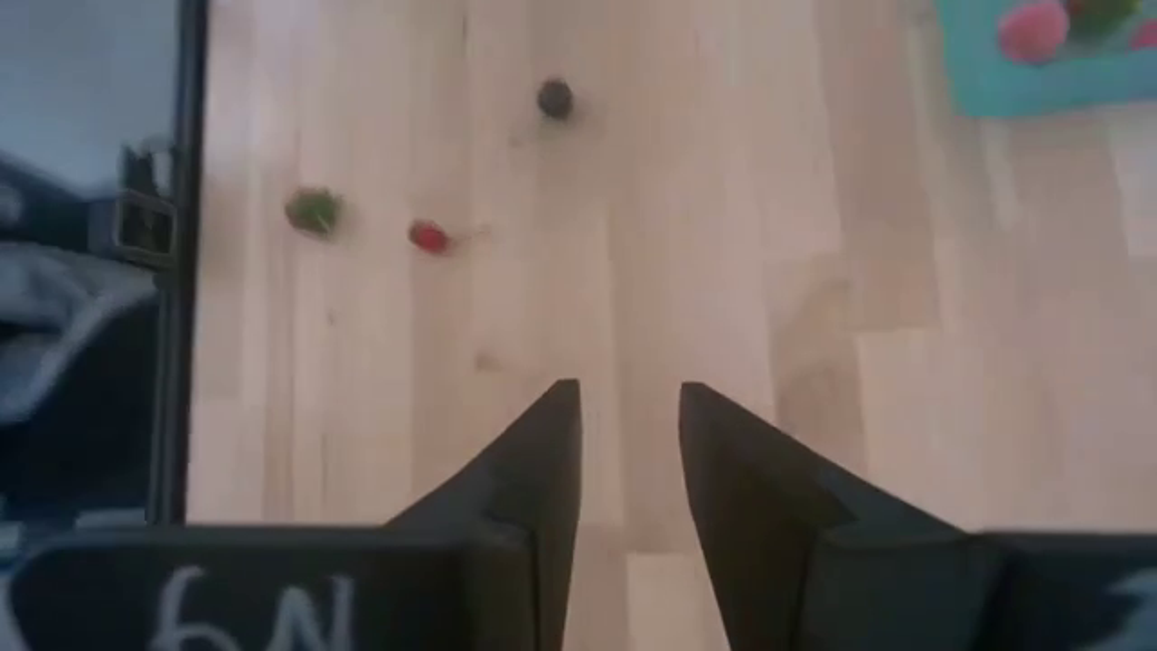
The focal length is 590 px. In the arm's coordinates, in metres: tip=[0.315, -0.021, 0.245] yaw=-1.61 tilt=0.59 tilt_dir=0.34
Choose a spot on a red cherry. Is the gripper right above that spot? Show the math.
Red cherry: at (427, 235)
Going straight down, the gripper lands at: (692, 432)
Offset right in the image: about -0.167 m
Offset up in the image: about 0.127 m
Image right, in the arm's axes = (cos(yaw), sin(yaw)) = (cos(-1.61), sin(-1.61)) = (-0.039, -0.999)
Image up, in the arm's axes = (-sin(yaw), cos(yaw)) = (0.999, -0.039)
Move = offset right * image right + offset up * image up = -0.167 * (-0.039, -0.999) + 0.127 * (0.999, -0.039) = (0.133, 0.162) m
Goal = tip + move = (0.315, -0.021) + (0.133, 0.162) = (0.448, 0.141) m
Length of the move = sqrt(0.133^2 + 0.162^2) = 0.210 m
Lined up (within 0.02 m)? 0.210 >= 0.02, so no
